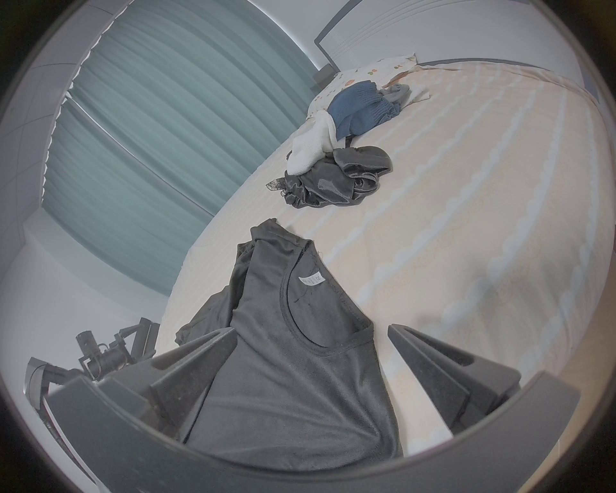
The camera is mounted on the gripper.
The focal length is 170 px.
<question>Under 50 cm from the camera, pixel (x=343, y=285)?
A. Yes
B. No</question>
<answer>A.</answer>
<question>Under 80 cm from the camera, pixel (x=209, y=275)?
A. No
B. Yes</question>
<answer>B.</answer>
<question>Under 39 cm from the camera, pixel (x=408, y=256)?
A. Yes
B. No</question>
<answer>A.</answer>
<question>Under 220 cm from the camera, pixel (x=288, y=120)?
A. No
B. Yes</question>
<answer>B.</answer>
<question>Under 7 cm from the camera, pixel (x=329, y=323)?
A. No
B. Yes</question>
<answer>A.</answer>
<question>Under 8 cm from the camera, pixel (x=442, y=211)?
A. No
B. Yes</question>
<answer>A.</answer>
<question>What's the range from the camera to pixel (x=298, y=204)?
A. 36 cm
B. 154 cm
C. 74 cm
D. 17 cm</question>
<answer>A.</answer>
